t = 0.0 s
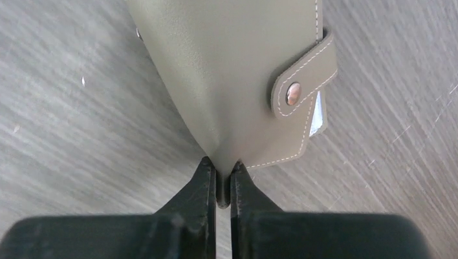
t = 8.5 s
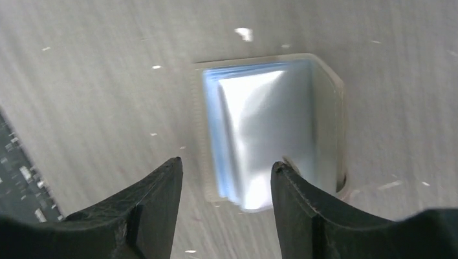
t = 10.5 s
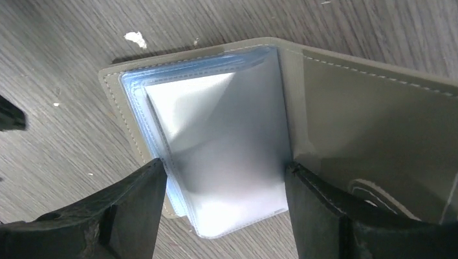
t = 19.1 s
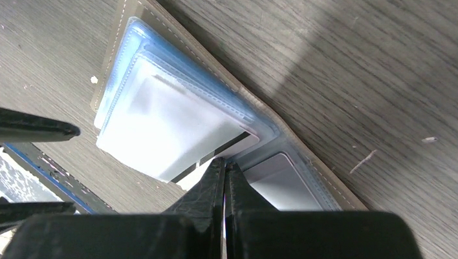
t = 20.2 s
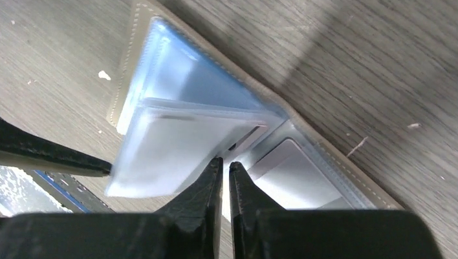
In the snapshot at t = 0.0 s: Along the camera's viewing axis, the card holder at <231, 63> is 11.2 centimetres out.
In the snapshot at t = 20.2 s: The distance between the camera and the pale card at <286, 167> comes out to 13.9 centimetres.
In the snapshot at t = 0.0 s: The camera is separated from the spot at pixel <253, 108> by 12.5 centimetres.
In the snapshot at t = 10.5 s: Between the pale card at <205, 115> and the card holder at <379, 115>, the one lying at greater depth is the pale card.
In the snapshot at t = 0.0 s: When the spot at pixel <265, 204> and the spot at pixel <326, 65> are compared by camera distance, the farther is the spot at pixel <326, 65>.
